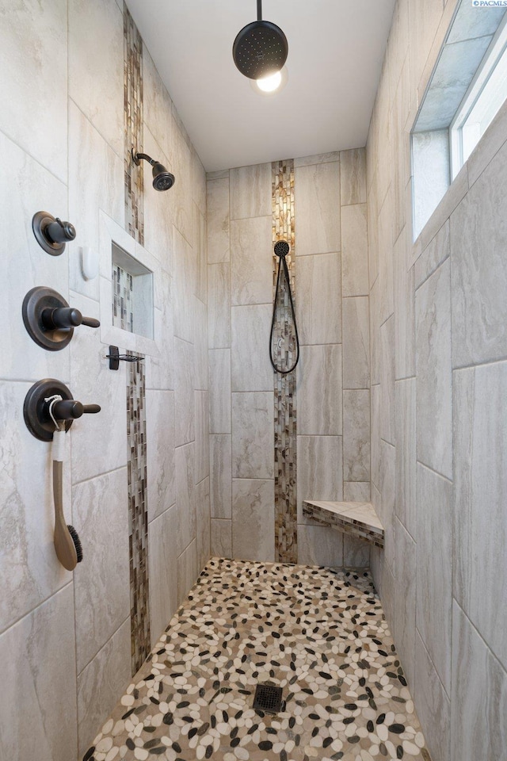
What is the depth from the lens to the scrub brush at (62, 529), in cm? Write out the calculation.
Edges: (54, 434), (73, 569)
Actual size parallel to the image plane ≈ 34.5 cm
Apparent size = √((73 - 54)² + (569 - 434)²) = 136 px
Focal length ≈ 350 px
Depth = focal length · actual size / apparent size = 350 · 34.5 / 136 = 88.8 cm
